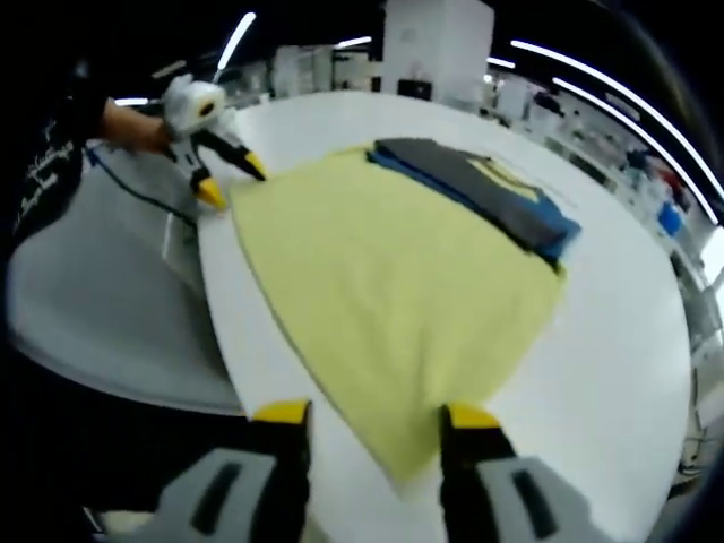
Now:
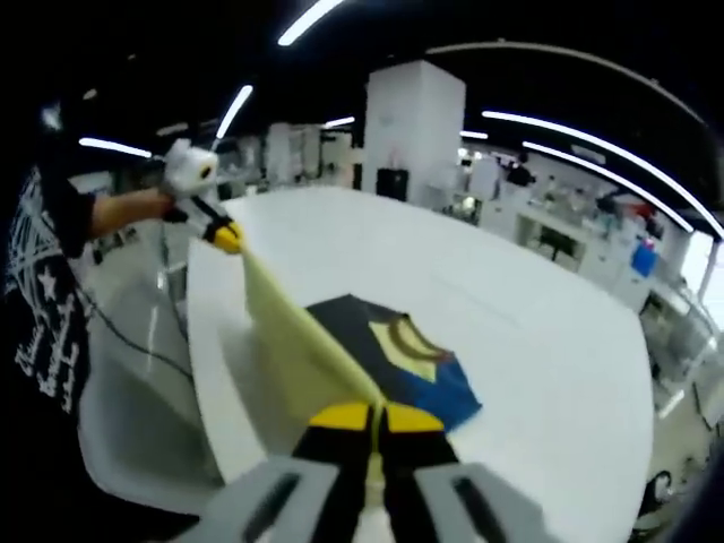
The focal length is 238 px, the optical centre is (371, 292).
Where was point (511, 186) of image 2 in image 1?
[542, 110]
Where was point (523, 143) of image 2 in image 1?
[553, 79]
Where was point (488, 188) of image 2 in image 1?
[517, 108]
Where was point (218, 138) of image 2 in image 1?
[220, 69]
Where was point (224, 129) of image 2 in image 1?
[225, 60]
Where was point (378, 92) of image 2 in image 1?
[398, 10]
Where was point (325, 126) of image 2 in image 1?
[338, 46]
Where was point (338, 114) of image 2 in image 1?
[353, 35]
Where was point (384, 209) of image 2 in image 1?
[413, 105]
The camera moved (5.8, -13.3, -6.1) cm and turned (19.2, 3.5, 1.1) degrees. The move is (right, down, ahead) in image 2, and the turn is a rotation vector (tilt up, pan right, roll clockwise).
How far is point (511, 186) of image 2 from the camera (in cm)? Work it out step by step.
In image 1: (542, 110)
Lens distortion: too large to triangulate
Estimated depth ≈ 195.0 cm
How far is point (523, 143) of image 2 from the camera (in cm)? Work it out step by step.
In image 1: (553, 79)
Lens distortion: too large to triangulate
Estimated depth ≈ 438.6 cm
